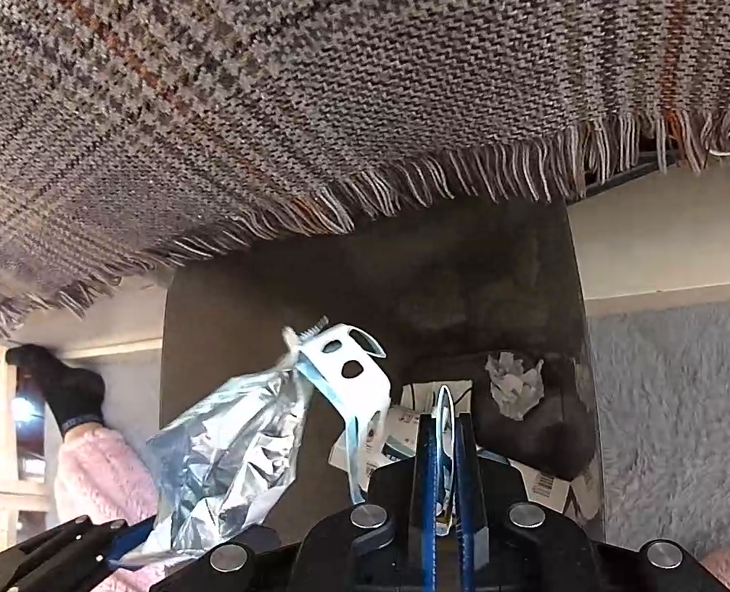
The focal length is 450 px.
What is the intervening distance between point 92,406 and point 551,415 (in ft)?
2.27

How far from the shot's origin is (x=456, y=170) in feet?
0.43

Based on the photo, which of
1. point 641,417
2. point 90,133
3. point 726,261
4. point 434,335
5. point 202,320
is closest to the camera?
point 90,133

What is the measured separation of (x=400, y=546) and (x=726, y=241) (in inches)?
12.76

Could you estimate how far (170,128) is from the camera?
0.11 metres

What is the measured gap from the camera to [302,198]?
5.87 inches

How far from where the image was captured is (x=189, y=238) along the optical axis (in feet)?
0.60

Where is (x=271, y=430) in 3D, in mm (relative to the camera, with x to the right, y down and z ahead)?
(-30, 41, 134)

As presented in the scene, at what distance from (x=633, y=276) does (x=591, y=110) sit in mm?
230

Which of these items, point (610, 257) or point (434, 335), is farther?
point (610, 257)

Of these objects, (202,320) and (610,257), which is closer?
(202,320)

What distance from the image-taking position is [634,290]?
27.9 centimetres

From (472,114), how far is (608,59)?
37 mm

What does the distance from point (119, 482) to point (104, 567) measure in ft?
1.32

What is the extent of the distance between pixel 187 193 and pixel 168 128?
1.43 inches

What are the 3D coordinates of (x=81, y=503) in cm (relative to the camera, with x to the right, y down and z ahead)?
(-36.2, 24.3, 42.6)

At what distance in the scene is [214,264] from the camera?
0.20 meters

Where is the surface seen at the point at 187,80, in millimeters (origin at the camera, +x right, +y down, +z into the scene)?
(-45, -52, 94)

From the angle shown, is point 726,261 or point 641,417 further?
point 641,417

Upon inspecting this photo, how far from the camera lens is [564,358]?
12.2 cm

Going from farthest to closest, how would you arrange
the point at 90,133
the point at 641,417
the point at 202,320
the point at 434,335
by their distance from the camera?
the point at 641,417
the point at 202,320
the point at 434,335
the point at 90,133

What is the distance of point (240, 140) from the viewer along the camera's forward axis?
0.12 meters

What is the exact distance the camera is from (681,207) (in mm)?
269
